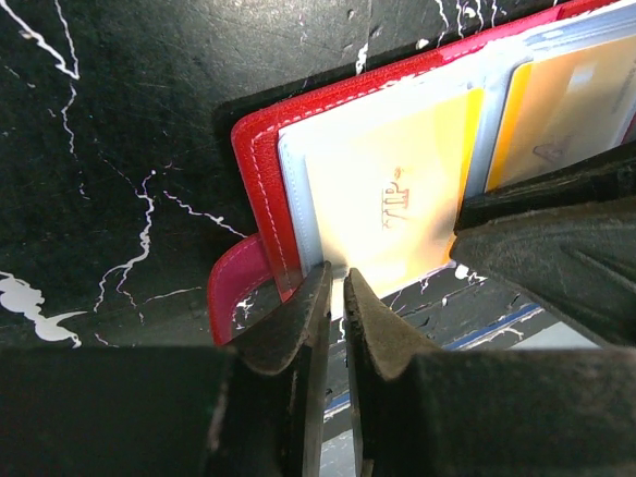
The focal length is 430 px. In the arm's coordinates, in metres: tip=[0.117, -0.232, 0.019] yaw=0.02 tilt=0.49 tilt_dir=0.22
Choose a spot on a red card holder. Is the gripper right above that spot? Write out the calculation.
Red card holder: at (255, 134)
Where the gripper would land: (327, 259)
Error right in the image ≈ -0.020 m
Error up in the image ≈ 0.063 m
Image right, in the arm's axes = (cos(yaw), sin(yaw)) = (cos(0.02), sin(0.02)) = (1.000, 0.020)
Image up, in the arm's axes = (-sin(yaw), cos(yaw)) = (-0.020, 1.000)
Move = error right × image right + error up × image up = -0.020 × (1.000, 0.020) + 0.063 × (-0.020, 1.000) = (-0.021, 0.063) m
Target = tip + move = (0.117, -0.232) + (-0.021, 0.063) = (0.096, -0.169) m
Length of the move = √((-0.021)² + 0.063²) = 0.066 m
Lined up (within 0.02 m)? 0.066 ≥ 0.02, so no
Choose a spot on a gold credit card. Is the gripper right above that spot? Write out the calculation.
Gold credit card: at (570, 101)
Where the gripper would land: (327, 259)
Error right in the image ≈ 0.084 m
Error up in the image ≈ 0.047 m
Image right, in the arm's axes = (cos(yaw), sin(yaw)) = (cos(0.02), sin(0.02)) = (1.000, 0.020)
Image up, in the arm's axes = (-sin(yaw), cos(yaw)) = (-0.020, 1.000)
Move = error right × image right + error up × image up = 0.084 × (1.000, 0.020) + 0.047 × (-0.020, 1.000) = (0.083, 0.049) m
Target = tip + move = (0.117, -0.232) + (0.083, 0.049) = (0.200, -0.183) m
Length of the move = √(0.083² + 0.049²) = 0.096 m
Lined up (within 0.02 m)? 0.096 ≥ 0.02, so no
